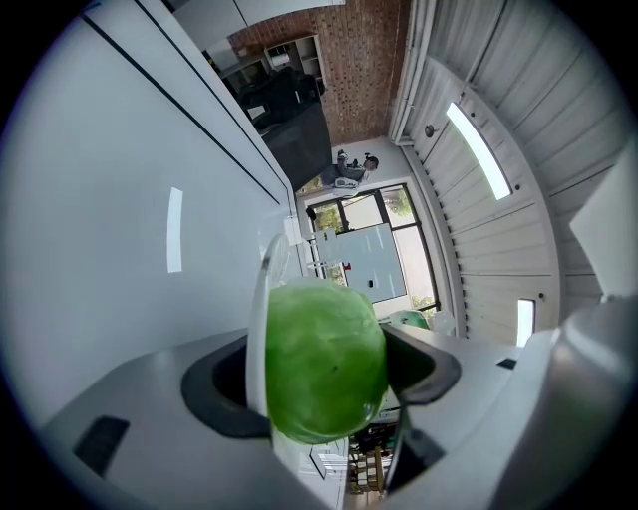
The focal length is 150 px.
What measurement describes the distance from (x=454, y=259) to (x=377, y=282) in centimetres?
156.7

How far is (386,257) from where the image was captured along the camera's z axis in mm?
2206

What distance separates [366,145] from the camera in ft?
9.075

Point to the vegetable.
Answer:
[324,374]

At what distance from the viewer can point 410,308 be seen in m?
2.581

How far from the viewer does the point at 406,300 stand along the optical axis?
2.620 metres

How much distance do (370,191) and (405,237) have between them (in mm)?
1186

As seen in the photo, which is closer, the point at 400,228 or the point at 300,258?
the point at 300,258

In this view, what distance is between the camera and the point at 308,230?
2808mm

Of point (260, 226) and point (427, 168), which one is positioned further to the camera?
point (427, 168)

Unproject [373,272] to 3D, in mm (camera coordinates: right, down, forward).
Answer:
(800, 271, 2229)

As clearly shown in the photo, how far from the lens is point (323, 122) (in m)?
0.629

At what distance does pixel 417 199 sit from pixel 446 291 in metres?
1.851

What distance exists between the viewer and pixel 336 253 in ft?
5.310

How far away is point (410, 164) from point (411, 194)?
2.034 feet

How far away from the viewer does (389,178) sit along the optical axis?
264.5cm

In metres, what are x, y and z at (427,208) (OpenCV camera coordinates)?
(2.024, -0.887, 2.462)

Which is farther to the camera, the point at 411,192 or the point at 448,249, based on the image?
the point at 411,192
